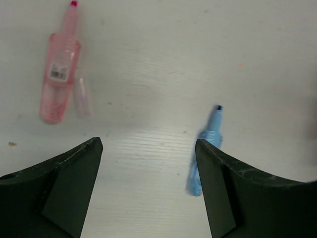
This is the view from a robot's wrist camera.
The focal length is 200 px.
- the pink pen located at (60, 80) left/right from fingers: left: 84mm
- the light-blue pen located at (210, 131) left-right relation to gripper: right
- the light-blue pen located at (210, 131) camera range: 234mm
